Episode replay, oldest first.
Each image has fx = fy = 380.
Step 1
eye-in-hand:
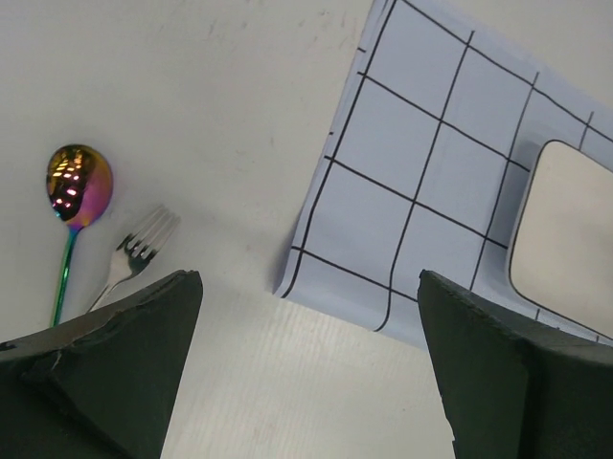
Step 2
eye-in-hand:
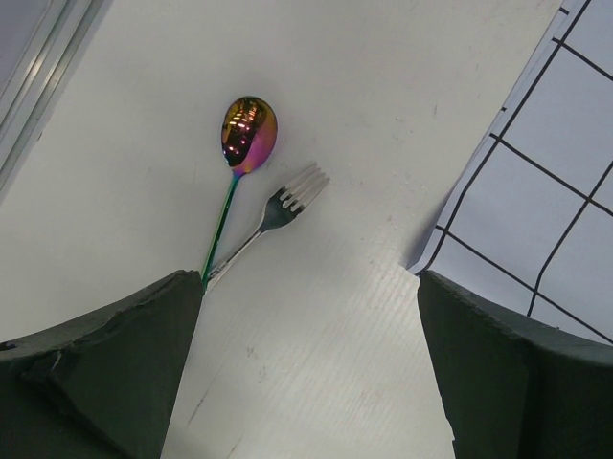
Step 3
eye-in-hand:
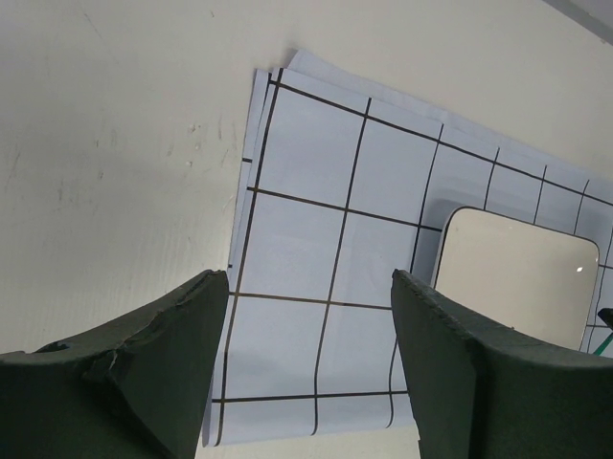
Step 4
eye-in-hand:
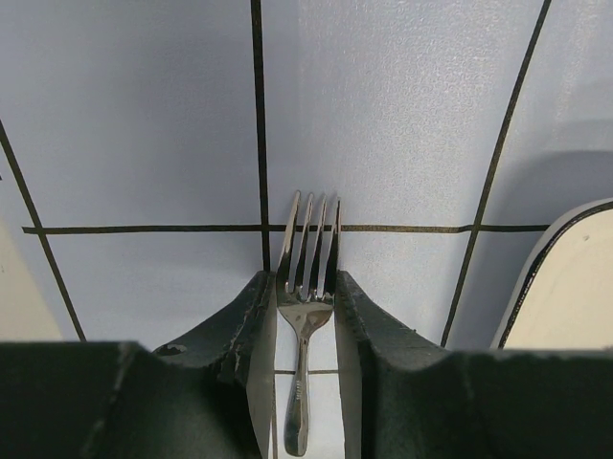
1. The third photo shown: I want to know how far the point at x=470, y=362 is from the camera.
7.4 centimeters.
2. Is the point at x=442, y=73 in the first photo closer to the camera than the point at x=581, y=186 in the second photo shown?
No.
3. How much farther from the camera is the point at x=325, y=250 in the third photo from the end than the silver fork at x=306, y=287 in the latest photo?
13.9 centimeters.
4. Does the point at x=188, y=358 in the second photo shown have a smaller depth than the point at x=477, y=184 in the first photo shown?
Yes.
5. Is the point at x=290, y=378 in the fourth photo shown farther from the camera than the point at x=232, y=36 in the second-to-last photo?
No.
